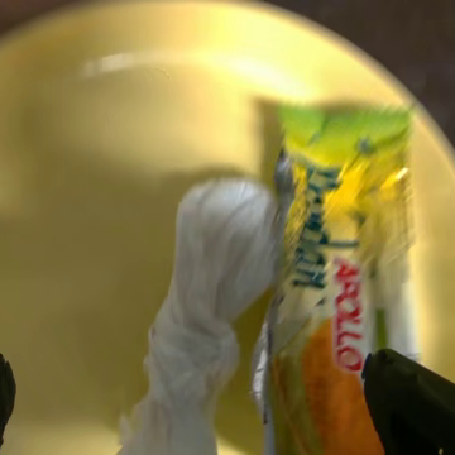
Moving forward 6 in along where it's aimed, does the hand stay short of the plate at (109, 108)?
No
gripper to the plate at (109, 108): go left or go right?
left
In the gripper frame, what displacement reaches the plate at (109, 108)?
1.0 in to the left, 1.9 in up, 2.9 in forward
